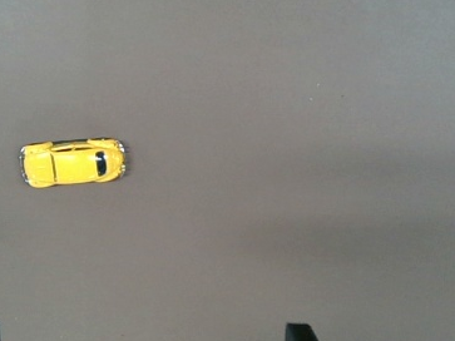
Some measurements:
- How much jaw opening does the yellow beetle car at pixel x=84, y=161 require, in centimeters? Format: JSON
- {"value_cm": 4.4}
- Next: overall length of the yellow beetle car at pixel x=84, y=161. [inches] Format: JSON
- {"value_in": 4.3}
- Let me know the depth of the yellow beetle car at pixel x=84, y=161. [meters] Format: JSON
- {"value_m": 0.496}
